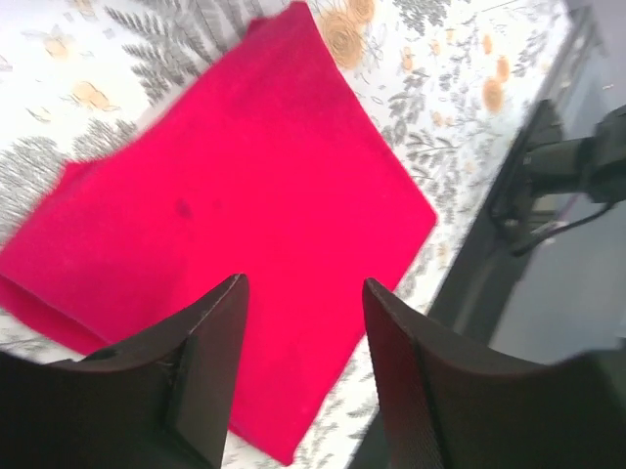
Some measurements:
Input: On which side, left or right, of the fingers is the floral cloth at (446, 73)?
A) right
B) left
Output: A)
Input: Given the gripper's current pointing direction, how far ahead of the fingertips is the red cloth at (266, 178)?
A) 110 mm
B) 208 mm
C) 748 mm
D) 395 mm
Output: A)
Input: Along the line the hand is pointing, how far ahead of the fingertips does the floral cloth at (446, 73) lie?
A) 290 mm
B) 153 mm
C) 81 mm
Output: A)
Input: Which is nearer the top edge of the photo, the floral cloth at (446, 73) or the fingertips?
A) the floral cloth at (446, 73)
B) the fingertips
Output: A)
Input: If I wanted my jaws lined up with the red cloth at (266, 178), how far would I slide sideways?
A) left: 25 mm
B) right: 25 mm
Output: A)
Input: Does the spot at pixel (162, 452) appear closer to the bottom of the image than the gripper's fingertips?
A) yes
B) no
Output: A)
